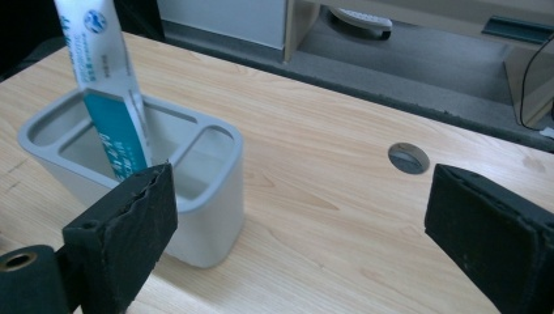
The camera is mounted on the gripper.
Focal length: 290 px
Operator: How far is the tube at (109, 98) from me, looking through this camera?
Robot: Roughly 195 mm
Operator: How far is the round metal grommet at (408, 157) from me, looking through this camera?
Robot: Roughly 360 mm
Operator: How far is the holder at (217, 196) from me, looking through this camera?
Robot: Roughly 177 mm
Operator: How far is pixel (464, 38) from me, looking through this camera?
Robot: Roughly 1753 mm
